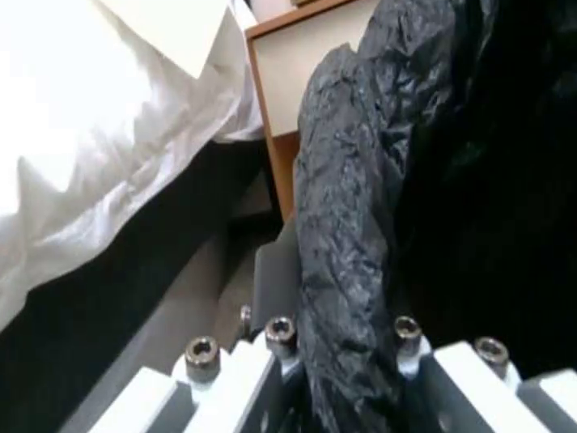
The z-distance from the camera to point (333,338) is 9.6 cm.
From the viewpoint of this photo, point (82,223) is 39.9 cm away.
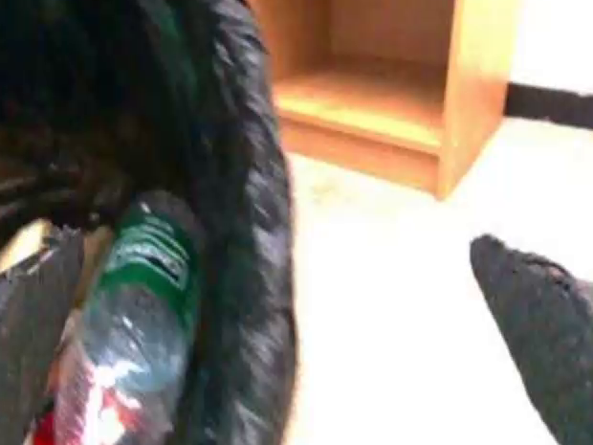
The z-distance from the camera to point (532,31) is 90.8 cm.
From the viewpoint of this photo, point (584,420) is 8.9 cm away.
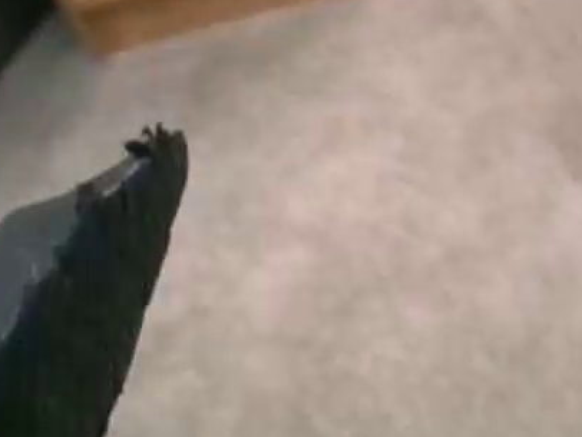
The z-distance from the camera to point (199,426) is 50.0 cm.
From the viewpoint of this photo, point (455,65) is 59.2 cm away.
